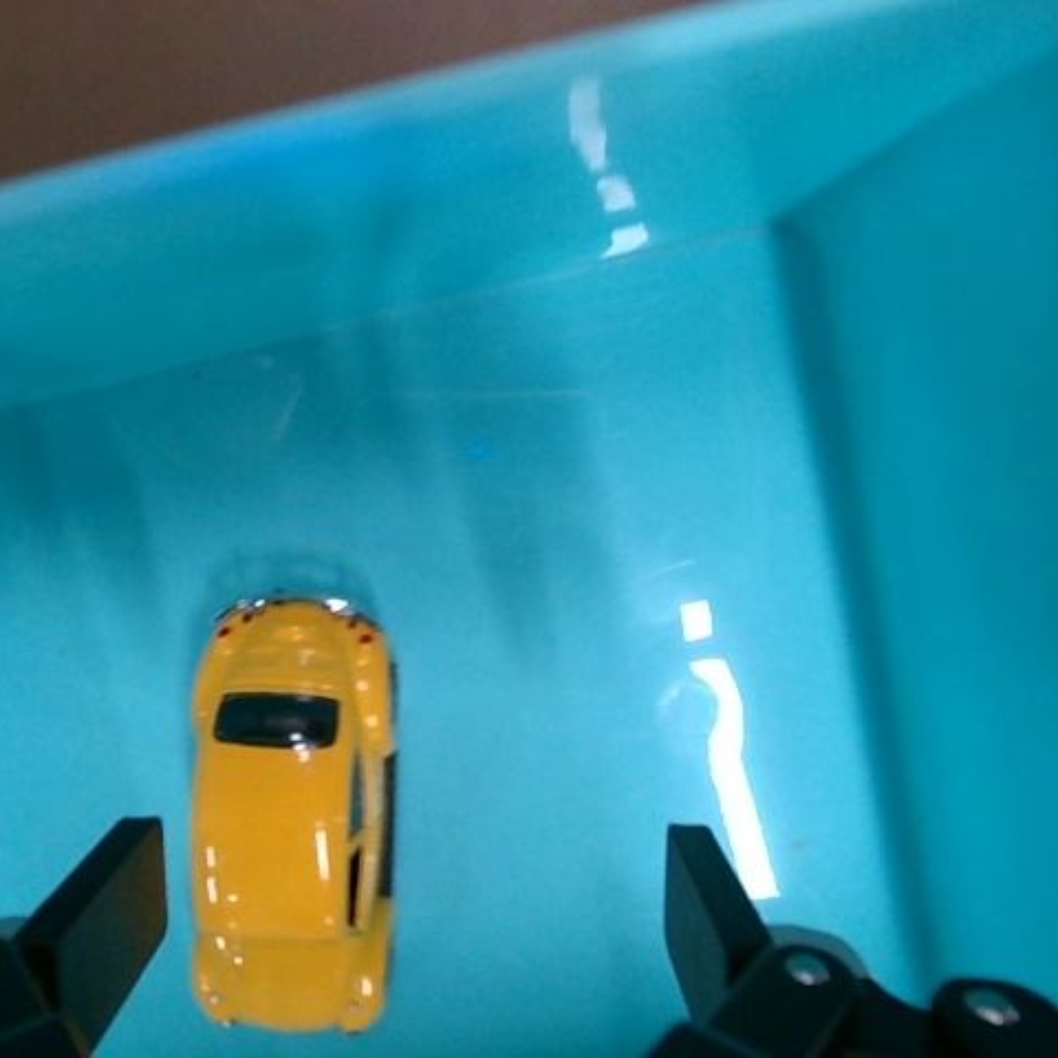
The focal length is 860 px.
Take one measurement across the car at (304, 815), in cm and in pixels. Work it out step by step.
Real span ≈ 4.9 cm
Edges: (192, 815), (395, 815)
Span in the image = 395 − 192 = 203 px
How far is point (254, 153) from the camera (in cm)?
10.6
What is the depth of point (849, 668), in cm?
21.1
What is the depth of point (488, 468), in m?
0.206
